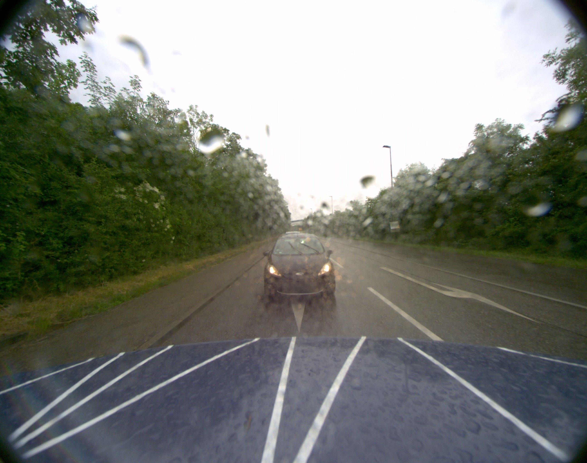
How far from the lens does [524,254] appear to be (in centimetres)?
922

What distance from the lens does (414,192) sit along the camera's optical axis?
16.9 meters

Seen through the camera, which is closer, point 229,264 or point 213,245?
point 229,264

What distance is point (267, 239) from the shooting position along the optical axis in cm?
3454

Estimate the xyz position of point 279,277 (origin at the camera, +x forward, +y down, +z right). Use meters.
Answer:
(4.50, 0.95, -0.33)

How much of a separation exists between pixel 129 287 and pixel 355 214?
117 ft

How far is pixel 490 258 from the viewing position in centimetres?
991

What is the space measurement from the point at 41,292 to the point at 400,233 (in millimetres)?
24109

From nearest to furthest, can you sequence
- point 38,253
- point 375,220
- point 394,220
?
point 38,253 < point 394,220 < point 375,220

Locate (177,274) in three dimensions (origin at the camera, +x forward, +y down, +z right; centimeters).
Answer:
(800, 158, -453)

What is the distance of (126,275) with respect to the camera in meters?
6.36

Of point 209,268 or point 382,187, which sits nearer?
point 209,268

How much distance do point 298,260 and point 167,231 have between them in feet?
19.7

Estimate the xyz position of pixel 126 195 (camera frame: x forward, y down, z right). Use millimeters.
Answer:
(7415, -1390, -6035)

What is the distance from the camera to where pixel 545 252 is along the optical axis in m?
8.94

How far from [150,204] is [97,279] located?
3.50 metres

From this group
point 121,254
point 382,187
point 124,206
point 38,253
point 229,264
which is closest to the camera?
point 38,253

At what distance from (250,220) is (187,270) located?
867 inches

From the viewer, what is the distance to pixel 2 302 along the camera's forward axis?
3.74 meters

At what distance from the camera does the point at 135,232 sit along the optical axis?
6.90m

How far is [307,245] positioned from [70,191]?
7.41 metres

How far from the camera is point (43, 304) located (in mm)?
4369

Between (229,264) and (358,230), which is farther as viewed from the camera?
(358,230)
